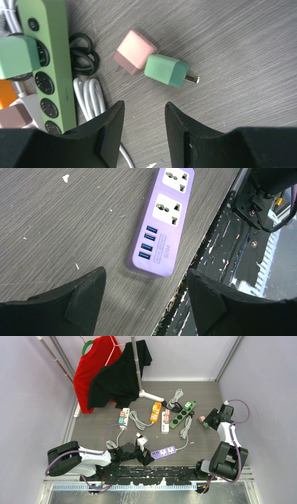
is it lined up with the purple power strip located at (162, 224) within 0.01 m or not
(Y/N)
N.
Estimate how much forward motion is left before the fingertips draw level with the purple power strip located at (162, 224). Reply in plain English.
0.055 m forward.
